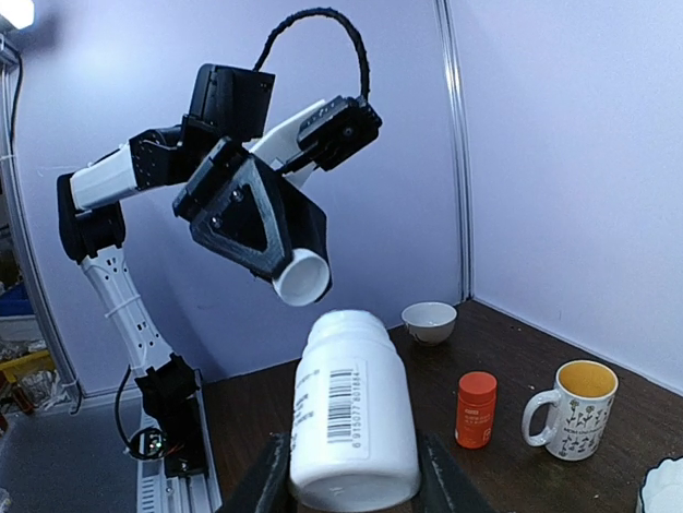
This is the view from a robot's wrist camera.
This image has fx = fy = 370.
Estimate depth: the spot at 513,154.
29.7in

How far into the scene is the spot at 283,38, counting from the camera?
26.1in

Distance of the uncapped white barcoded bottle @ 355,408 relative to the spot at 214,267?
27.3in

